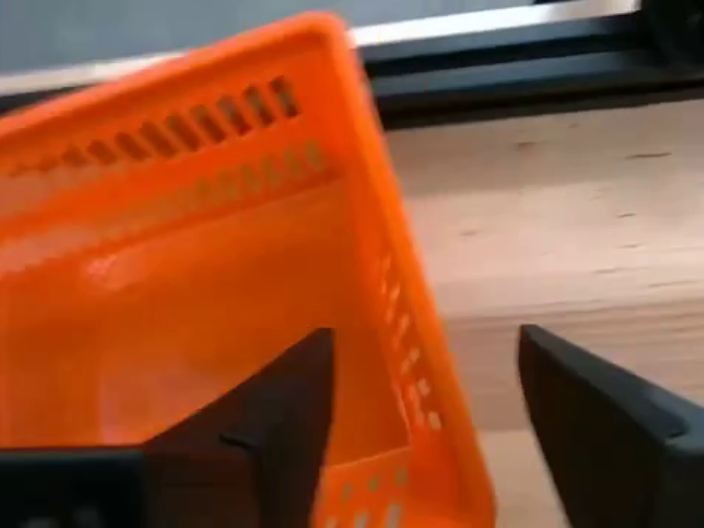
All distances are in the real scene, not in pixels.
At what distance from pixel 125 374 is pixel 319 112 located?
0.102 m

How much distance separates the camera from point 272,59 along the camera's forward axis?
114 mm

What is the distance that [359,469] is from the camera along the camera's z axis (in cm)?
13.6

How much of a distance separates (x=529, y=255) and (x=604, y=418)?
8.2cm

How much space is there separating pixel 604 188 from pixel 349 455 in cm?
11.3

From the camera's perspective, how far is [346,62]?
110 millimetres

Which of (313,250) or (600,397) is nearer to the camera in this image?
(600,397)

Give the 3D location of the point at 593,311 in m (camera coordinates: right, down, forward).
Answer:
(0.071, 0.014, 0.136)

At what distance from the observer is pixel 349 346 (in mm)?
145

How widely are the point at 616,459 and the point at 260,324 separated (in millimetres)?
109

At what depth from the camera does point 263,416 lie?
0.065m

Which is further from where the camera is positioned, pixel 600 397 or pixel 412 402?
pixel 412 402

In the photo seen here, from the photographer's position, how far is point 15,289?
169mm

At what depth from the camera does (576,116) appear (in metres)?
0.152

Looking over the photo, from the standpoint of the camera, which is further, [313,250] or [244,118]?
[313,250]

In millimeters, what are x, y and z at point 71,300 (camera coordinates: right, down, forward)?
(-93, 12, 165)

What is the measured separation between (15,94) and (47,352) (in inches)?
4.00

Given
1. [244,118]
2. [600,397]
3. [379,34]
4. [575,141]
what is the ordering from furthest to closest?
[379,34] > [575,141] > [244,118] > [600,397]

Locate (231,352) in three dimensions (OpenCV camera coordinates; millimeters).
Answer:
(-37, 27, 151)

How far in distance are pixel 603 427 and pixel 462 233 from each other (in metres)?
0.088

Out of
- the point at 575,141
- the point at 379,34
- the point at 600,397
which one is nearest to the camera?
the point at 600,397

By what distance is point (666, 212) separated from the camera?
139 mm

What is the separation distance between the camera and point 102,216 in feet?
0.512
